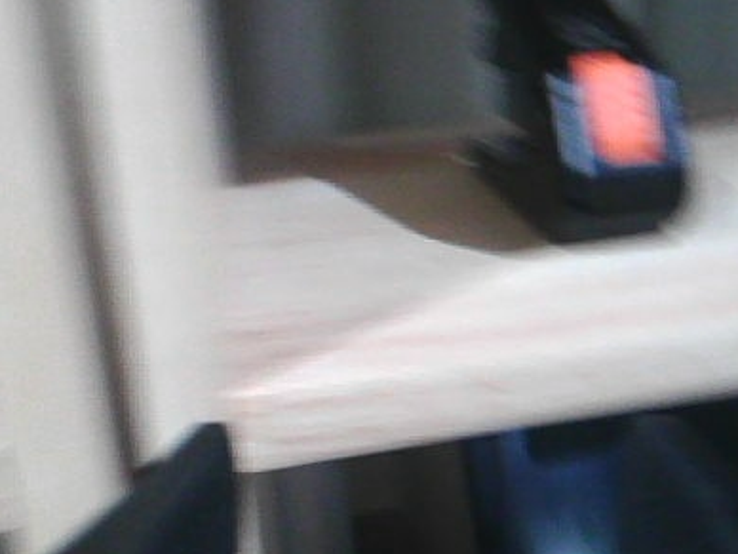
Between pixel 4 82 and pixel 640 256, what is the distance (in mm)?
158

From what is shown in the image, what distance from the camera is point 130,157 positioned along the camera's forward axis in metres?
0.195

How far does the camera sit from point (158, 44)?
19.0 cm

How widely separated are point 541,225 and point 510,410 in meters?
0.080

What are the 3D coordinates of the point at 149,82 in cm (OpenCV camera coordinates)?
(-4.4, -3.9, 19.1)

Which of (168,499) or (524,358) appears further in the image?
(524,358)

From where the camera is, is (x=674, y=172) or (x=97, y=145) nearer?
(x=97, y=145)

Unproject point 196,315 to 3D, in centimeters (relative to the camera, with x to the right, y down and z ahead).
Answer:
(-3.8, 0.8, 20.9)

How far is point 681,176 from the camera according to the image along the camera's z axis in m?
0.259

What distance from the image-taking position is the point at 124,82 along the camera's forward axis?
190 millimetres

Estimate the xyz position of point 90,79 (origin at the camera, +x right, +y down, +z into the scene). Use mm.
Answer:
(-55, -39, 188)

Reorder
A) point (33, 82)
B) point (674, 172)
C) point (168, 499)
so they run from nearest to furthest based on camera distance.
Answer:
point (168, 499) < point (33, 82) < point (674, 172)

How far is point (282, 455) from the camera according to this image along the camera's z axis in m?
0.206

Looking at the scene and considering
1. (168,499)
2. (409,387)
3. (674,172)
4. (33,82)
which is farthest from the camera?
(674,172)

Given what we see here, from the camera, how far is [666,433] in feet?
0.343

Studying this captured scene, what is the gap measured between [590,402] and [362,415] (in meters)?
0.054

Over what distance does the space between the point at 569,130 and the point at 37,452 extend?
0.507 ft

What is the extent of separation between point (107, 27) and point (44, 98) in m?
0.018

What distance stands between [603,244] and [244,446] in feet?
0.389

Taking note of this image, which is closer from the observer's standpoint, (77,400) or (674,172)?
(77,400)

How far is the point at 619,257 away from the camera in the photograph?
0.813 ft

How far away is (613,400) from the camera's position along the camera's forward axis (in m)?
0.219

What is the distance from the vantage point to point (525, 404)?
21.4cm
